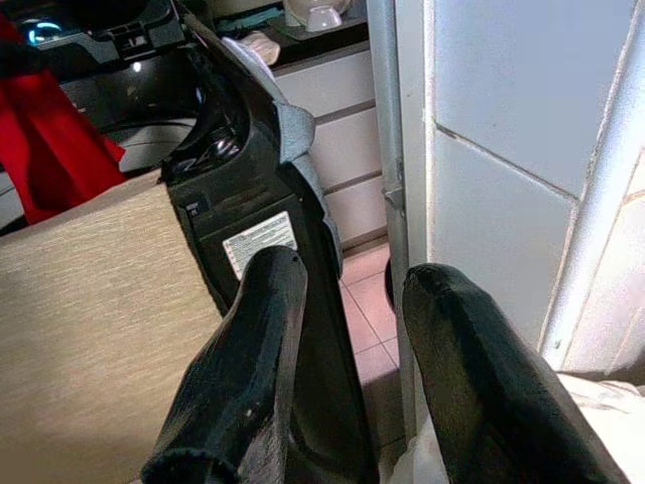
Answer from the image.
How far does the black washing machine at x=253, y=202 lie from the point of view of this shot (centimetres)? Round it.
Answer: 33 cm
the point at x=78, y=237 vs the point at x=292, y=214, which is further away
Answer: the point at x=292, y=214
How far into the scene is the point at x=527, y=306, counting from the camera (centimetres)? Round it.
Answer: 24 cm
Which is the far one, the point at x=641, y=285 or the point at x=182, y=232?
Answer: the point at x=182, y=232
